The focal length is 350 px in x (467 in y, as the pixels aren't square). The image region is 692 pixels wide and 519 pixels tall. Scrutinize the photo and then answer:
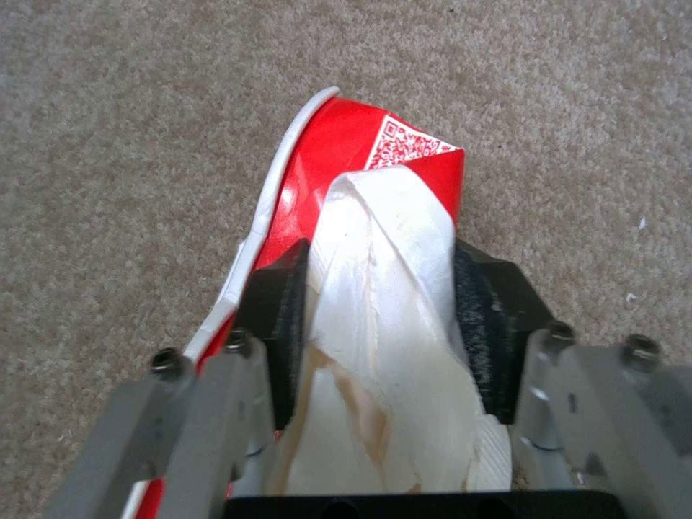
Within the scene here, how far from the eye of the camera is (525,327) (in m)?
0.083

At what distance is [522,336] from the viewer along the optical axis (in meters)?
0.083

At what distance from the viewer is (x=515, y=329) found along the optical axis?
3.27 inches
